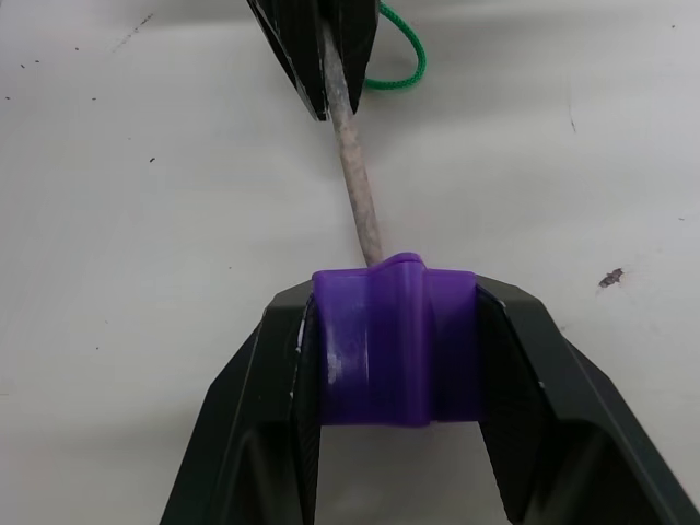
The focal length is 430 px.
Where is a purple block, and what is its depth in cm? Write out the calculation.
Location: (399, 358)
Edge pixels: (393, 257), (399, 425)
Size in pixels = √((399 - 393)² + (425 - 257)²) = 168 px
Real size ≈ 2.9 cm
Distance from the camera = focal length · real size / size in pixels = 430 · 2.9 / 168 = 7.4 cm
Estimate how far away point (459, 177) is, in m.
0.120
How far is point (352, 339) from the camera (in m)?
0.079
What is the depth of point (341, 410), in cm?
7.7
